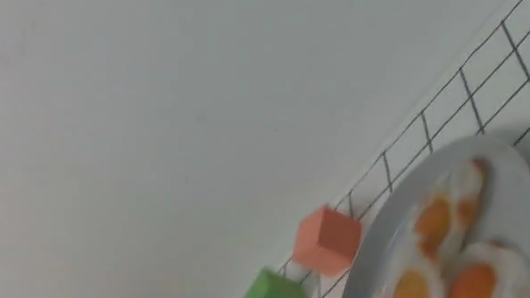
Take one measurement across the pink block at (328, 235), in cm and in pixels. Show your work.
Actual size ~ 4.5 cm
Opposite edges: (313, 269), (339, 213)
Size in pixels = sqrt((339 - 313)**2 + (269 - 213)**2) = 62 px
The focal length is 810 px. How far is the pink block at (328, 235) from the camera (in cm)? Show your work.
Depth = focal length * actual size / size in pixels = 810 * 4.5 / 62 = 58.8 cm
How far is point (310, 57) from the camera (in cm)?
61.1
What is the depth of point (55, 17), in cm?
57.9
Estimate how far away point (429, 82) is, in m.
0.628
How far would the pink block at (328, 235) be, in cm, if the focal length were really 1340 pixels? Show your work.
Depth = focal length * actual size / size in pixels = 1340 * 4.5 / 62 = 97.3 cm
